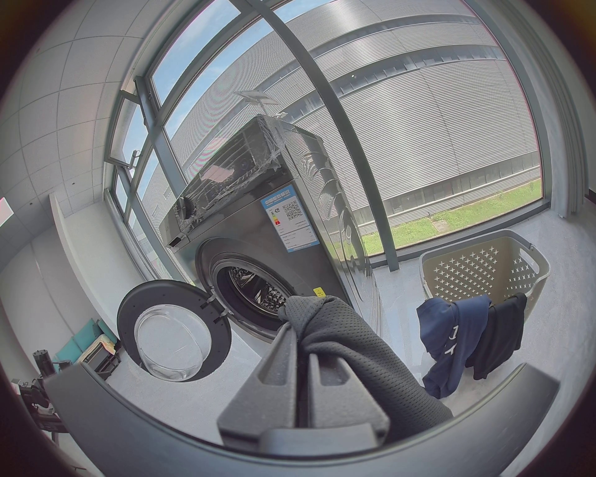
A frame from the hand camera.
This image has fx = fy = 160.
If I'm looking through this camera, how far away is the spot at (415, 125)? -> 65 centimeters.
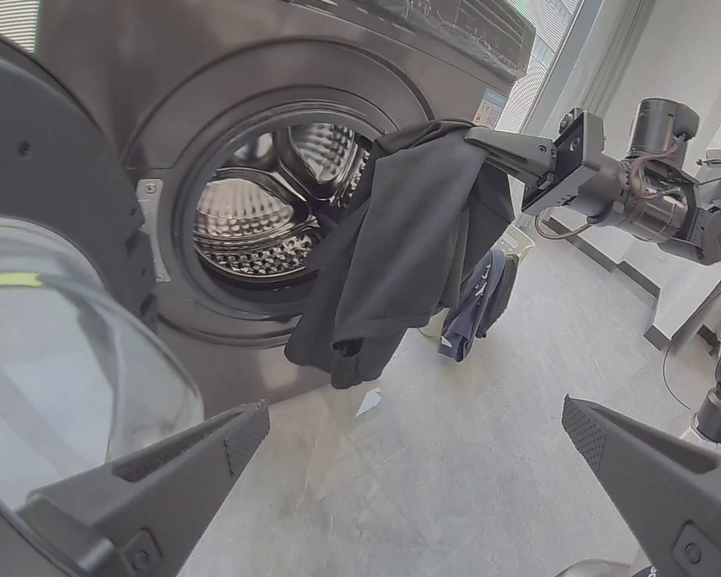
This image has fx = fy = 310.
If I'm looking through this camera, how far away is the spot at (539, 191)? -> 22 centimeters.
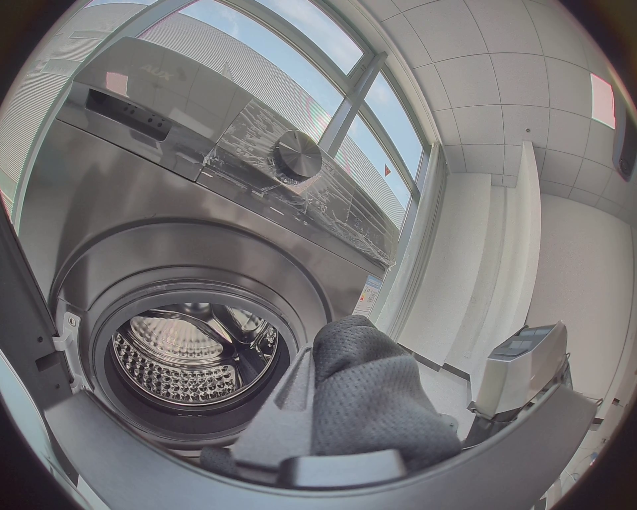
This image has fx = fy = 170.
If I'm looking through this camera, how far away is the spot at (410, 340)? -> 198 centimeters.
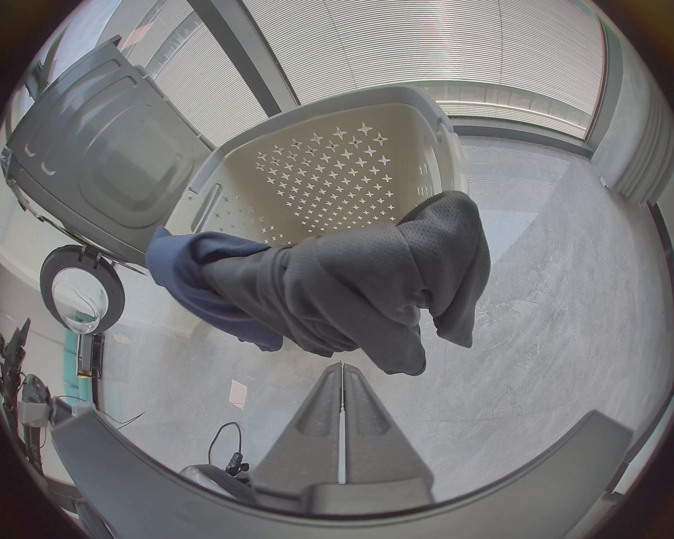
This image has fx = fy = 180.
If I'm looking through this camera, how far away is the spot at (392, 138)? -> 22 centimeters.
